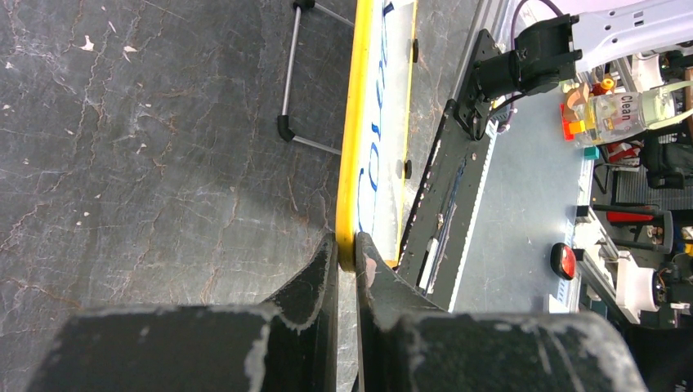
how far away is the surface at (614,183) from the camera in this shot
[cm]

Approximately 392.0 centimetres.

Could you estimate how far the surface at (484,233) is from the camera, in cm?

Around 55.7 centimetres.

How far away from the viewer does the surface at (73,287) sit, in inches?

Looks like 9.0 inches.

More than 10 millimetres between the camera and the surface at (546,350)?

yes

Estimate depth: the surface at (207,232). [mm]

About 287 millimetres.

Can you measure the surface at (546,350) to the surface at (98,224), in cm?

Roughly 28.4 centimetres in a straight line.

